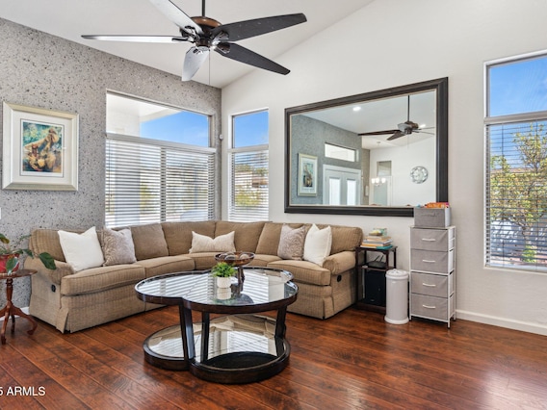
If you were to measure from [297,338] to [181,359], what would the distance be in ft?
3.51

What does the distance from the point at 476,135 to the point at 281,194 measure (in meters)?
2.65

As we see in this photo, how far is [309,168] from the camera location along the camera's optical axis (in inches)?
200

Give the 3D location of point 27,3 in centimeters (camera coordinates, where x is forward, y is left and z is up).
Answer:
(359, 237, 194)

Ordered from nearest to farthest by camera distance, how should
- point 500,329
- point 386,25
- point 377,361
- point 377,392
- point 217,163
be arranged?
point 377,392
point 377,361
point 500,329
point 386,25
point 217,163

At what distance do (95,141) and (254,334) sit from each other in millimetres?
3105

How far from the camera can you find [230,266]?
2.98 m

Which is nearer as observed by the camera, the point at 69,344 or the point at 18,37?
the point at 69,344

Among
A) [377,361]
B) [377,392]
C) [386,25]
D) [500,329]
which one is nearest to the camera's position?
[377,392]

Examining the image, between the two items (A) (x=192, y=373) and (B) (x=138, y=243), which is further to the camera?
(B) (x=138, y=243)

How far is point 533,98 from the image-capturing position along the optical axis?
134 inches

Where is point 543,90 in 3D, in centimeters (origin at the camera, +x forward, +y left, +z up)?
(336, -254, 107)

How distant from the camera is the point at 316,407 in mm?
2142

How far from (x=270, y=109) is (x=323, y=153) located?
1.18 m

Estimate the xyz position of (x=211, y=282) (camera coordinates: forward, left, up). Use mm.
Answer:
(3173, 536, -671)

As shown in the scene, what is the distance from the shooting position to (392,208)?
13.9 ft

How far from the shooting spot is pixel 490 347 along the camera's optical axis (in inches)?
119

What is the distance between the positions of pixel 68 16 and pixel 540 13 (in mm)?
4615

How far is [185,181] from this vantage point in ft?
18.6

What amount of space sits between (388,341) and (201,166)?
394cm

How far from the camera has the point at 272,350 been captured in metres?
2.85

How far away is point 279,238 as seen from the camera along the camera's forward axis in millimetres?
4882
